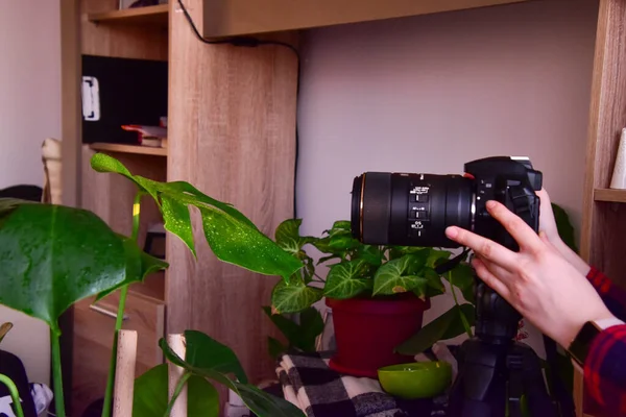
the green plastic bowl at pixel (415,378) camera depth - 1.42 m.
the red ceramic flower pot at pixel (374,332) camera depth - 1.50 m.
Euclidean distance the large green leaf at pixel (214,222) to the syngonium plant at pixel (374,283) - 0.48 m.
